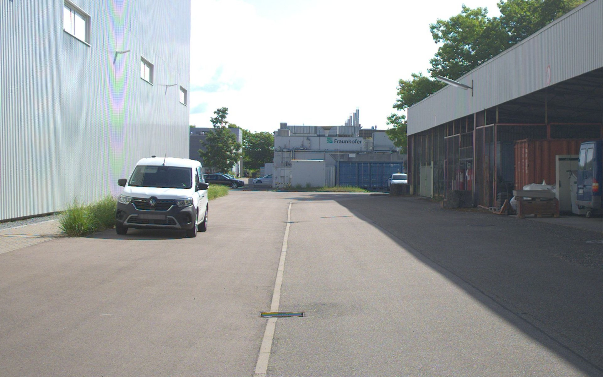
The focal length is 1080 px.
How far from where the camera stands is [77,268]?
1618 cm

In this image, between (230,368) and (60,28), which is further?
(60,28)

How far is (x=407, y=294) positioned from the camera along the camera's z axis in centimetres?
1363

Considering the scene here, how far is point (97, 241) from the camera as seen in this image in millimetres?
21748

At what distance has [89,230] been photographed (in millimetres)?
23120

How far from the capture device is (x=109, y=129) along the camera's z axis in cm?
3862

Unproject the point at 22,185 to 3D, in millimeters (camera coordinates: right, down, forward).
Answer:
(-6930, 17, 26944)

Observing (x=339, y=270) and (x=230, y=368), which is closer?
(x=230, y=368)

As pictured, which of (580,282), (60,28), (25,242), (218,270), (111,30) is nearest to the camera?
(580,282)

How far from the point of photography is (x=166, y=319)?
1132cm

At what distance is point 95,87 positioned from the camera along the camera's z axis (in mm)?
35960

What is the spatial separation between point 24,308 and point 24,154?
16.1 m

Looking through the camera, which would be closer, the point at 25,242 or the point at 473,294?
the point at 473,294

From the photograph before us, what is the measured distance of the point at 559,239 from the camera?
77.4ft

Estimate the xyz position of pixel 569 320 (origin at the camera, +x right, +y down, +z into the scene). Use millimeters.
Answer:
(2705, 1355, 10770)

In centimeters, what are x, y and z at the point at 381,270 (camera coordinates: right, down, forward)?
(130, 134, 1702)

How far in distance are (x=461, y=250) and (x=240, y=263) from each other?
4.73 metres

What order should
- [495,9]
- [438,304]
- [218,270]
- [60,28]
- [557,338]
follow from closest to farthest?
1. [557,338]
2. [438,304]
3. [218,270]
4. [60,28]
5. [495,9]

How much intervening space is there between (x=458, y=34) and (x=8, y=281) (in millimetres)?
68114

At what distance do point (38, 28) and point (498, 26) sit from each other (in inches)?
2066

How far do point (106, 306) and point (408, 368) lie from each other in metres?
4.76

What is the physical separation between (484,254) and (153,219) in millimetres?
7867

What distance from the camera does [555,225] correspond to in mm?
28711
